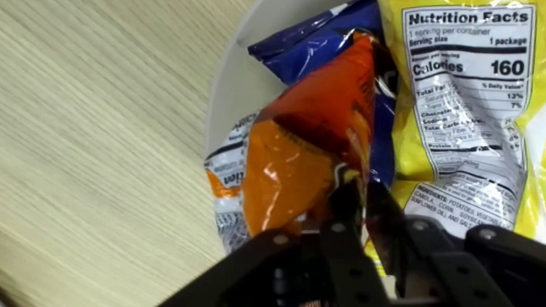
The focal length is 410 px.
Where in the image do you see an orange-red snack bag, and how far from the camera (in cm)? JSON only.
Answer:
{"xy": [284, 175], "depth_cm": 13.0}

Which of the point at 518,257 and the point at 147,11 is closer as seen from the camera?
the point at 518,257

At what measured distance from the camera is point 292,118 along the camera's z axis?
136 mm

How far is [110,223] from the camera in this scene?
297 mm

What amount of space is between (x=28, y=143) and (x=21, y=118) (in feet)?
0.057

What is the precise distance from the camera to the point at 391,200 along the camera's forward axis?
0.482 feet

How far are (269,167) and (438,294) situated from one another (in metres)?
0.062

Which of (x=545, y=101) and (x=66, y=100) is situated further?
(x=66, y=100)

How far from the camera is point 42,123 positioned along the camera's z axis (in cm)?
26.2

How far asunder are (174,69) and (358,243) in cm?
17.4

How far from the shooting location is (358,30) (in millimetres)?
175

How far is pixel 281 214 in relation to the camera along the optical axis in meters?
0.129

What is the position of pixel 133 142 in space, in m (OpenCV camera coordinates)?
(-0.091, -0.007, 0.269)

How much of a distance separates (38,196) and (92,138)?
0.063m

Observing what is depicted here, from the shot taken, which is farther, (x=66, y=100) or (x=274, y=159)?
(x=66, y=100)

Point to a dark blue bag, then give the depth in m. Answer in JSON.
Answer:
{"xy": [312, 53], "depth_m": 0.182}

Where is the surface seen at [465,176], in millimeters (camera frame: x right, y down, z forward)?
(86, 10, 181)

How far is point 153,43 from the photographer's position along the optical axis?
9.50 inches

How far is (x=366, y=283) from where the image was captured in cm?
9.2
